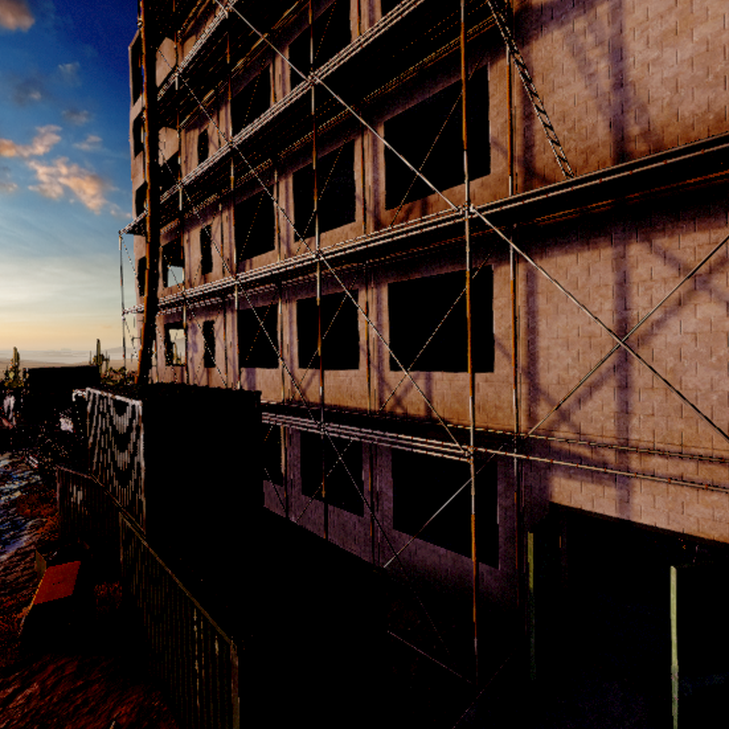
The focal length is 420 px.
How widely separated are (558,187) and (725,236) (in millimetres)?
2418

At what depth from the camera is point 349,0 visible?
1157 cm

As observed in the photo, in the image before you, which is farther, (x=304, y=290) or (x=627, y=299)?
(x=304, y=290)

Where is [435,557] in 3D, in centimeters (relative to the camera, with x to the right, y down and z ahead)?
(166, 446, 983)

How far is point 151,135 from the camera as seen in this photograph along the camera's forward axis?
15.8 meters

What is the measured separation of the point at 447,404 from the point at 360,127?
7.56 m

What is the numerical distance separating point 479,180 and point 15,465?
29.3 m

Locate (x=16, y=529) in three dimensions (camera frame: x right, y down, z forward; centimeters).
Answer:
(-1256, 596, 1560)

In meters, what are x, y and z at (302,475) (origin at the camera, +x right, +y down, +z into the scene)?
(-1.99, 3.56, 13.68)

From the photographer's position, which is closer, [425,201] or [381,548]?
[425,201]

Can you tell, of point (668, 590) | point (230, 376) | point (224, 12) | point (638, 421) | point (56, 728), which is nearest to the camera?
point (638, 421)

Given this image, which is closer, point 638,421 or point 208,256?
point 638,421

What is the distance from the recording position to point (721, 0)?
5.75 metres

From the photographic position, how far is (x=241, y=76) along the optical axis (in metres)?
15.4

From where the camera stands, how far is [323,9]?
39.2ft

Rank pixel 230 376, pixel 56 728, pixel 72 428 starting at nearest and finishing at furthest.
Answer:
pixel 56 728, pixel 230 376, pixel 72 428

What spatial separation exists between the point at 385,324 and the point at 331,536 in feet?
21.6

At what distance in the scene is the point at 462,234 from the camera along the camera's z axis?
8337 millimetres

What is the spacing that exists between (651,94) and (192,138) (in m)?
18.2

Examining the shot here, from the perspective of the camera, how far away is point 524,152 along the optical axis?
25.9 ft

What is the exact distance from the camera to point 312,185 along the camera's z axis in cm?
1561

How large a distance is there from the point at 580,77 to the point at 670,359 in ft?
16.4

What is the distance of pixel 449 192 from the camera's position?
9142 mm
